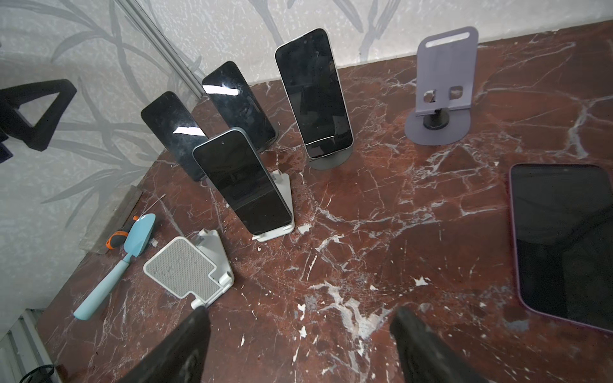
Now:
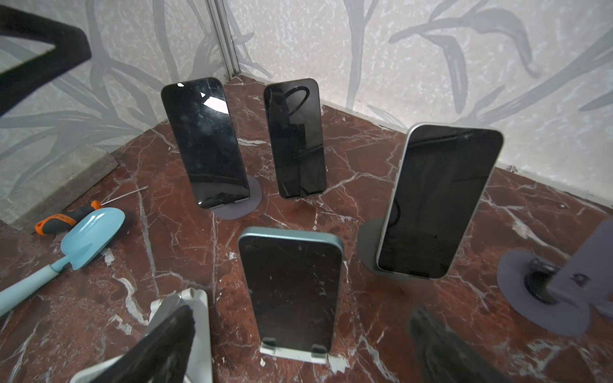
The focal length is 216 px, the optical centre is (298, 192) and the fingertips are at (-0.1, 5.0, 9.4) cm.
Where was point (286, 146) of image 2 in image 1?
[233, 114]
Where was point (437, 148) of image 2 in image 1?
[294, 60]
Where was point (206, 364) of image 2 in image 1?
[225, 263]
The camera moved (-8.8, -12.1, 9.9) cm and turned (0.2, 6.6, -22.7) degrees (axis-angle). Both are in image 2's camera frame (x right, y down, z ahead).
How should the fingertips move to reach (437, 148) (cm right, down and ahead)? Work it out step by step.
Match in image 1: (294, 60)
Lens distortion: small
Corrected for the turn = (294, 60) rotated by (-0.2, -6.6, 22.7) degrees = (321, 65)
Parallax in x = 321 − 437 = -116 px
Pixels from centre = 321 − 298 = 23 px
Depth = (focal length × move right − pixels from centre × move ahead) / parallax = (216 × (-8.8) − 23 × 9.9) / (-116) = (-1900.8 − 227.7) / (-116) = -2128.5 / (-116) = 18.3 cm
Right of the camera ≈ 11.7 cm
Down from the camera ≈ -3.6 cm
From the fingertips = (right, down, depth) − fingertips = (11.7, -3.6, 18.3) − (-0.1, 5.0, 9.4) = (11.8, -8.6, 8.9) cm
Between the fingers? no
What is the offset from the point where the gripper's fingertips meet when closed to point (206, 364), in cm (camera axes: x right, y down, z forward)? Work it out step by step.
Match in image 1: (225, 263)
Lens distortion: small
Corrected for the turn = (225, 263) rotated by (-0.2, -6.6, 22.7) degrees = (173, 227)
Parallax in y = 227 − 364 = -137 px
Pixels from centre = 227 − 192 = 35 px
Depth = (focal length × move down − pixels from centre × move ahead) / parallax = (216 × (-12.1) − 35 × 9.9) / (-137) = (-2613.6 − 346.5) / (-137) = -2960.1 / (-137) = 21.6 cm
Right of the camera ≈ -9.2 cm
Down from the camera ≈ 16.1 cm
From the fingertips = (right, down, depth) − fingertips = (-9.2, 16.1, 21.6) − (-0.1, 5.0, 9.4) = (-9.1, 11.1, 12.2) cm
Between the fingers? no
